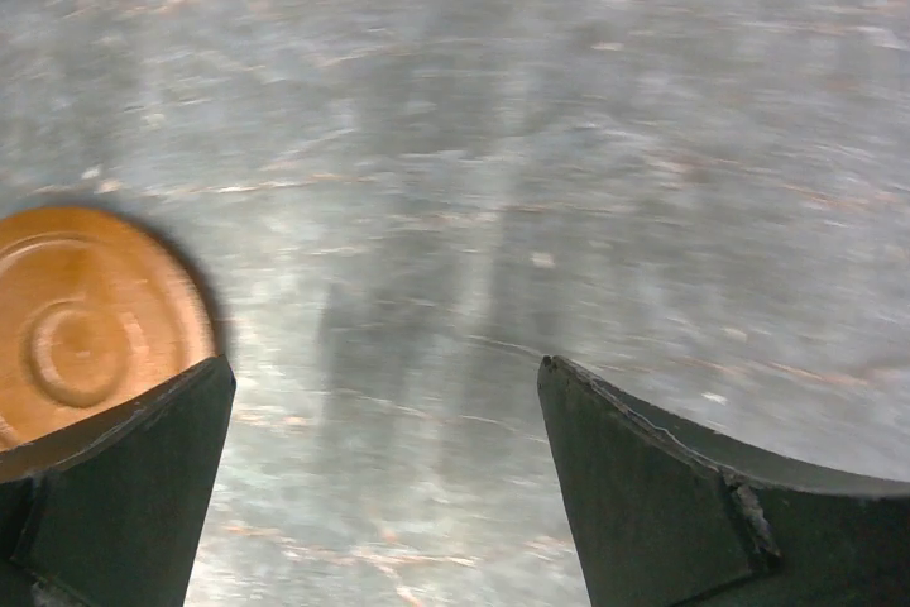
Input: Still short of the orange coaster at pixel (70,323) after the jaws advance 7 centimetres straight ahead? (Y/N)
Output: N
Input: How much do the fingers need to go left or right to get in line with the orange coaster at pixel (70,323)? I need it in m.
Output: 0.117 to the left
